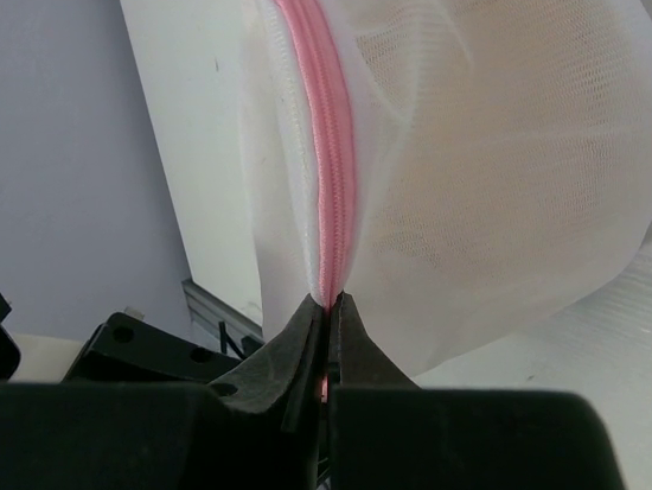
Please report the distance between the lens and pixel 483,242.
22.1 cm
Measured from the camera, is pixel 299,14 farther than the bra seen at 479,212? (yes/no)
No
Roughly how far is the bra seen at 479,212 from pixel 594,115 in the actual scene?
6.4 cm
Taking depth into account, what's the distance between pixel 229,107 and pixel 299,14?
35.5 cm
Quick one: pixel 571,87 or pixel 518,383, which is farther out from the camera?
Pixel 518,383
Q: distance between pixel 483,242 and pixel 505,315?
4.4 cm
depth of pixel 594,115
19.4 cm
How far is pixel 518,383 to pixel 571,87?
18.8 cm
